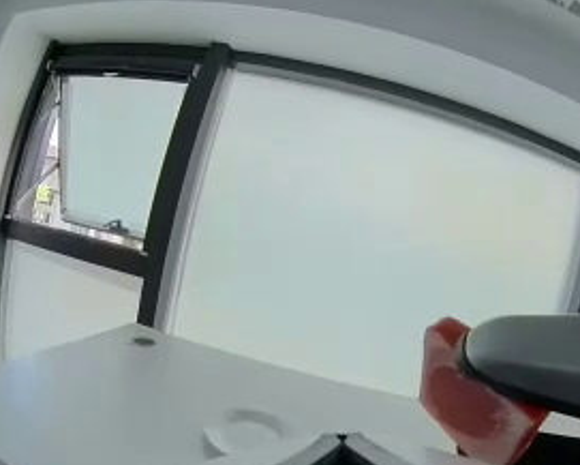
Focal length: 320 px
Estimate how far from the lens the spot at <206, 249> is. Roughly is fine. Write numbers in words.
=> four feet
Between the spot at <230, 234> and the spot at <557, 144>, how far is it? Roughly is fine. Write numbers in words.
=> five feet
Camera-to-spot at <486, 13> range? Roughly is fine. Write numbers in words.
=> three feet
